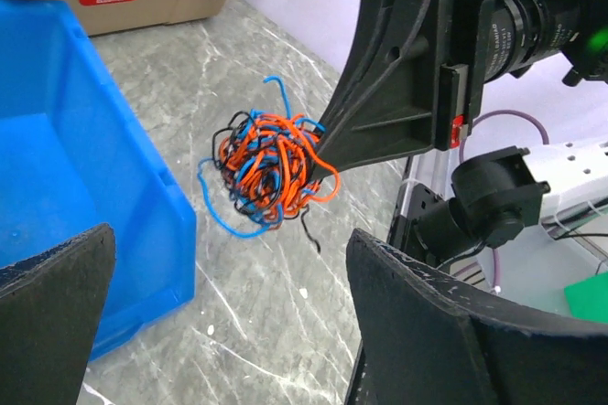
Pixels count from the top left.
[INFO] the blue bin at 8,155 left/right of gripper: left
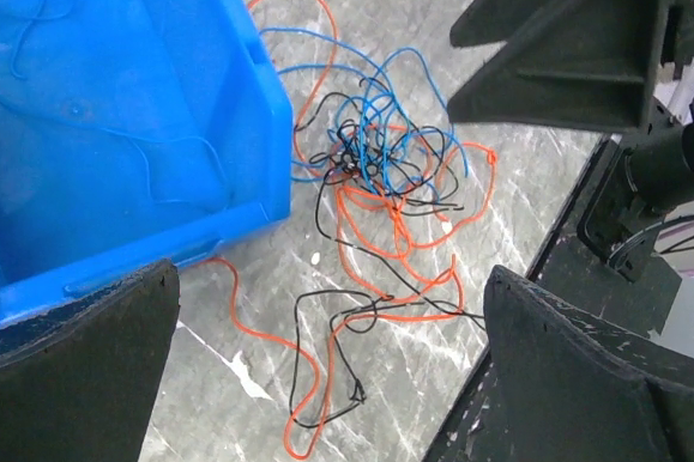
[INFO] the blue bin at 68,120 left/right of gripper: left
